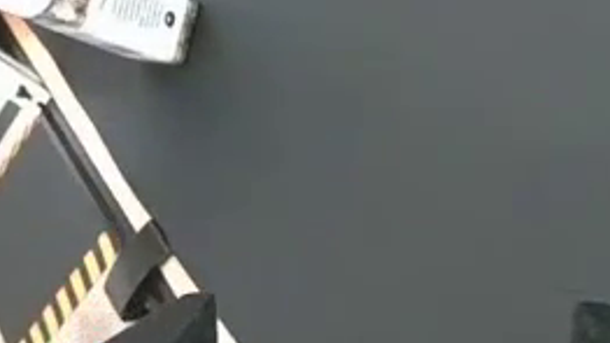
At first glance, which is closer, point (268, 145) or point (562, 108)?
point (562, 108)

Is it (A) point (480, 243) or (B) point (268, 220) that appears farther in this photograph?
(B) point (268, 220)

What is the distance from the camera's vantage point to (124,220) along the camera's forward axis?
462 millimetres

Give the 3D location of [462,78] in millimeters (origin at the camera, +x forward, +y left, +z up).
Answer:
(345, -72, 42)

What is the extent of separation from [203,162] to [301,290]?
0.329 ft

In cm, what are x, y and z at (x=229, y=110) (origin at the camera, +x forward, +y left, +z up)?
(42.5, 4.2, 3.3)

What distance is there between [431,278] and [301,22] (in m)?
0.155

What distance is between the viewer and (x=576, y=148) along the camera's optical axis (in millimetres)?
309

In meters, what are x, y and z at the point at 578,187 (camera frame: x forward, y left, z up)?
(0.306, -0.112, -0.007)

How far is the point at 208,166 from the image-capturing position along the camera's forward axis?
16.88 inches

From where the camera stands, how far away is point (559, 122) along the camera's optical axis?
0.315 meters

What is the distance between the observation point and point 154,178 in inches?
17.84

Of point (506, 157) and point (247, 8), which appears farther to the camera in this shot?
point (247, 8)

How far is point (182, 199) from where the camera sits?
0.437 m

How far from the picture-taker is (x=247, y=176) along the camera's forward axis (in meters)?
0.411

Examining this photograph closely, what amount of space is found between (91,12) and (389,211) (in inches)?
7.26

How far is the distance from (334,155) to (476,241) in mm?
88

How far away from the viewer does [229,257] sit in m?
0.410

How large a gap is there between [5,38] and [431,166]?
0.373 m

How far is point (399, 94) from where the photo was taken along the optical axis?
0.363 meters

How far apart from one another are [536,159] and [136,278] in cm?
24.1
